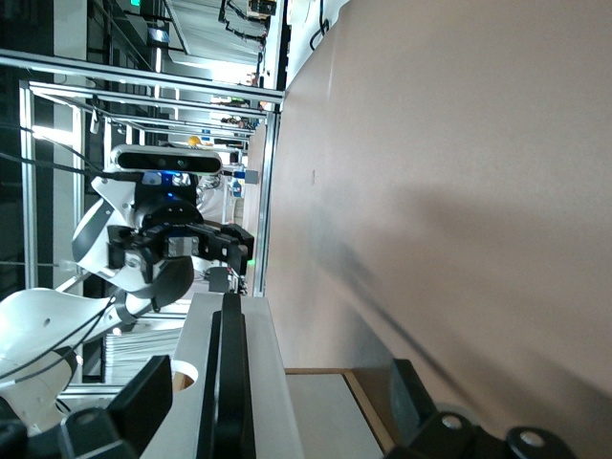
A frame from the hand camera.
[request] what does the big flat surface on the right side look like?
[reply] it's a plain, smooth brownish surface with some shadows across it.
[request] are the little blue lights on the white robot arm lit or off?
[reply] they're lit up blue.
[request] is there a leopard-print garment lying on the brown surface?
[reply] no, there isn't
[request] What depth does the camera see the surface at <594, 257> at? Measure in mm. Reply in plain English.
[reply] Looks like 166 millimeters.
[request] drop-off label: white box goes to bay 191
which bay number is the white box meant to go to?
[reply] it's meant to go to bay 191.
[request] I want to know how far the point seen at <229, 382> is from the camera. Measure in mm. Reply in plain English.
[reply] Roughly 200 millimeters from the viewpoint.
